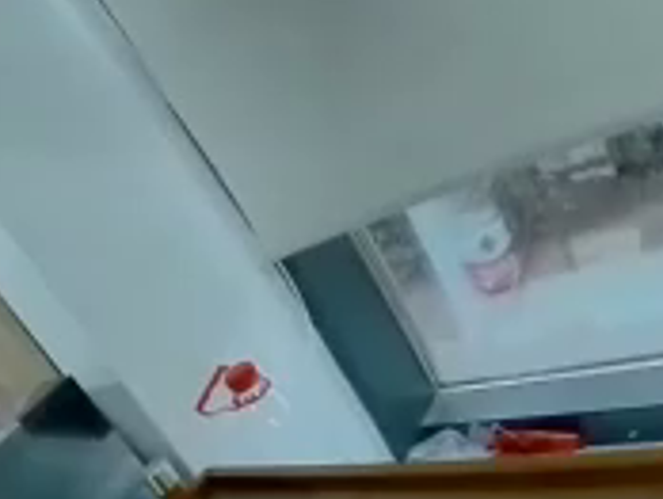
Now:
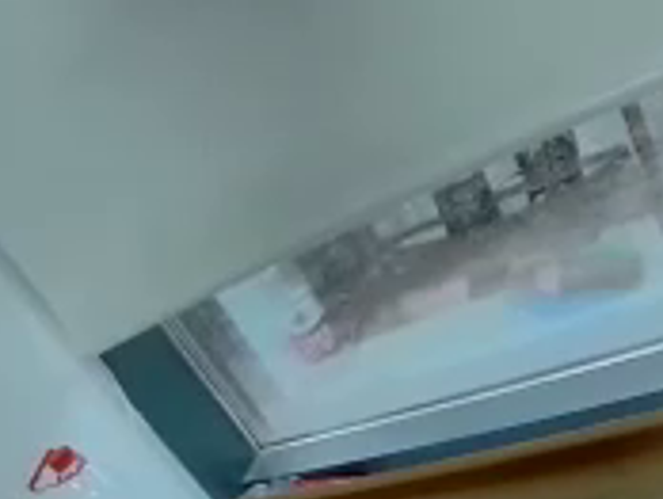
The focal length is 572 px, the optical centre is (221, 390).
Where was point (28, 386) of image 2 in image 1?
[203, 291]
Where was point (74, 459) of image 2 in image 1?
[256, 379]
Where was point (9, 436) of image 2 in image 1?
[176, 349]
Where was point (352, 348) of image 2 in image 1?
[525, 287]
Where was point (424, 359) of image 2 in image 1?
[636, 307]
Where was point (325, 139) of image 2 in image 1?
[660, 1]
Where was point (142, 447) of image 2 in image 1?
[321, 374]
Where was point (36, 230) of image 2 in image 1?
[229, 99]
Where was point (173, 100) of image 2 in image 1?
out of view
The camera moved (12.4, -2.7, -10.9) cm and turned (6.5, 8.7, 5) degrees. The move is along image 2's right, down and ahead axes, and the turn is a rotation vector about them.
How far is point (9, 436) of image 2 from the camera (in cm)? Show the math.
In image 1: (176, 349)
Lens distortion: too large to triangulate
Estimated depth ≈ 66.8 cm
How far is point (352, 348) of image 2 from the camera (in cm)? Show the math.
In image 1: (525, 287)
Lens distortion: too large to triangulate
Estimated depth ≈ 106.3 cm
